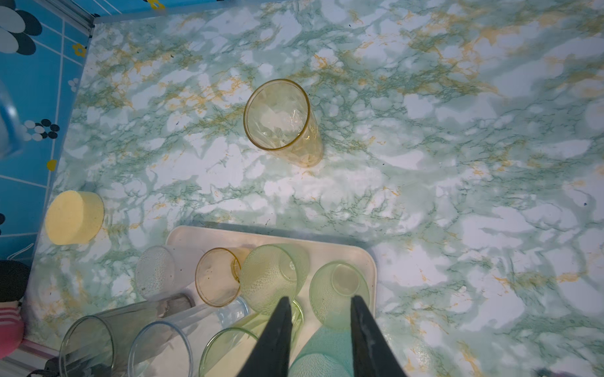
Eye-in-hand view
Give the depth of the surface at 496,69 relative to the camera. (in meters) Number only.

0.316

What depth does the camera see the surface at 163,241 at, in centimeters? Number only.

45.5

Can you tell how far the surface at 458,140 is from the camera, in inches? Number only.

12.6

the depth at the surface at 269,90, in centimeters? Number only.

27.3

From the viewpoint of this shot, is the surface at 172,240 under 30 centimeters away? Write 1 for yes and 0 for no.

0

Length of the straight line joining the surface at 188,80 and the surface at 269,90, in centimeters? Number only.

31.9

